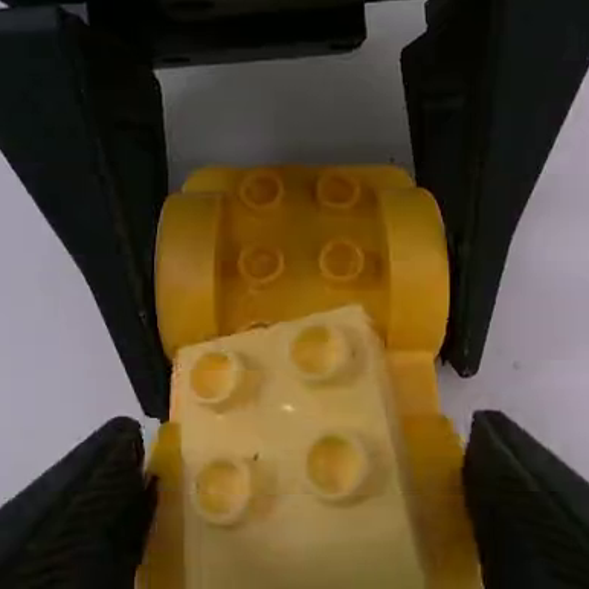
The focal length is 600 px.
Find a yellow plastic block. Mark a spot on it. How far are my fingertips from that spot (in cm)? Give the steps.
Where the fingertips would meet: at (309, 449), depth ≈ 9.5 cm
Yellow plastic block: at (261, 246), depth ≈ 10.5 cm
Forward = object depth - fingertip depth = 10.5 - 9.5 = 1.0 cm
Right of the fingertips ≈ -0.8 cm
Down from the fingertips ≈ -3.2 cm
Total distance = √(forward² + right² + down²) = √(1.0² + (-0.8)² + (-3.2)²) = 3.4 cm
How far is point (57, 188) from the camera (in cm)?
9.5
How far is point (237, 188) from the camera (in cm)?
11.1
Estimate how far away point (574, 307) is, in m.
0.141
